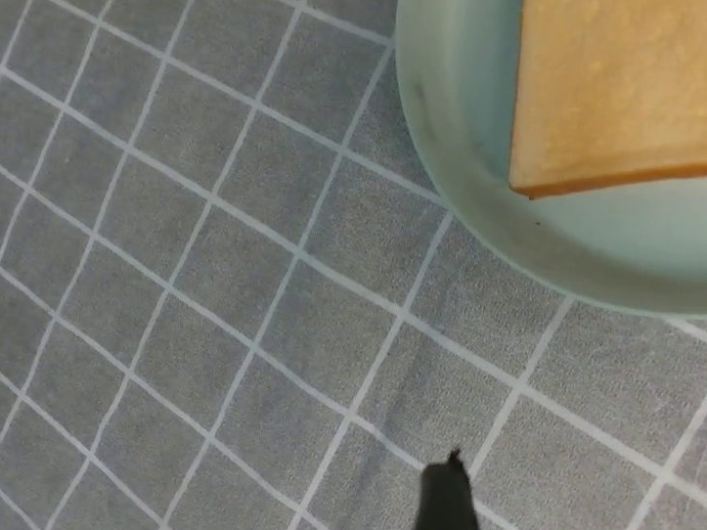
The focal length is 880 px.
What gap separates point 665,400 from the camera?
253mm

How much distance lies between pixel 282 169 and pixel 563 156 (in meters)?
0.121

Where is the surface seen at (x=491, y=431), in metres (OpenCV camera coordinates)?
(0.043, 0.053, 0.277)

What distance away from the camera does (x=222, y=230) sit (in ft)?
1.123

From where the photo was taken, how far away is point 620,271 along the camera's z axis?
10.28 inches

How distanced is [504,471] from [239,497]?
10.2 centimetres

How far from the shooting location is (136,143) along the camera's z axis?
36.9cm

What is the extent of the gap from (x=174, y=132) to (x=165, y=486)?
0.140m

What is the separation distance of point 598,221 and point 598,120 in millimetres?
36

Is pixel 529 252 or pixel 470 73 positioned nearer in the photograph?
pixel 529 252

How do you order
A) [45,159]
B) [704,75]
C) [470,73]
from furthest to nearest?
[45,159] > [470,73] > [704,75]

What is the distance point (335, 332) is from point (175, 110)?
0.120 m

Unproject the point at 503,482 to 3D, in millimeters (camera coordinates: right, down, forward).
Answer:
(47, 68, 274)

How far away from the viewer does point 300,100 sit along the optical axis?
0.333 metres

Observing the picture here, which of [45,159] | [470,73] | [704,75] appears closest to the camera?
[704,75]

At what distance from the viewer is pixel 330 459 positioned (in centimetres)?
30.5

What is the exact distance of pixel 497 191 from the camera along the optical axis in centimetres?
28.5

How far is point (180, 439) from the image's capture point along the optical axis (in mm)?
337

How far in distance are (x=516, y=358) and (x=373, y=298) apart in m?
0.056

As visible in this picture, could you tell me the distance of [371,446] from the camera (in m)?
0.298

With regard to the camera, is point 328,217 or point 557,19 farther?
point 328,217

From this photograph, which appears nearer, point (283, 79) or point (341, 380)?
point (341, 380)

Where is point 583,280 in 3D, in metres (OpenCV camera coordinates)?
(0.068, 0.005, 0.264)
